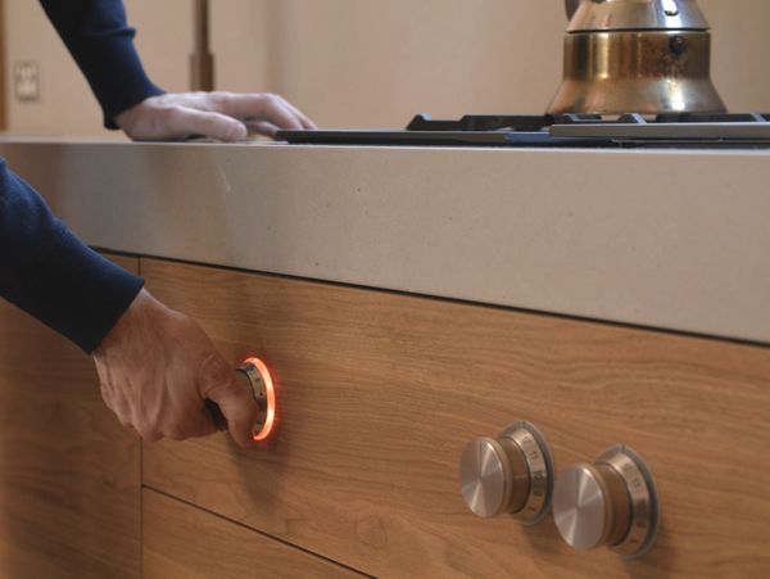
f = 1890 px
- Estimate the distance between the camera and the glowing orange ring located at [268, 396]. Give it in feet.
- Around 4.5ft.
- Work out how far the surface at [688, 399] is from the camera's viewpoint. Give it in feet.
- Around 3.7ft.
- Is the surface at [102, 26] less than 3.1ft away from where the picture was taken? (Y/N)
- N.
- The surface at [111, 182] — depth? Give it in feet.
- Around 5.0ft.
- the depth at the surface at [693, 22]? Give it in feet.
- Around 4.9ft.
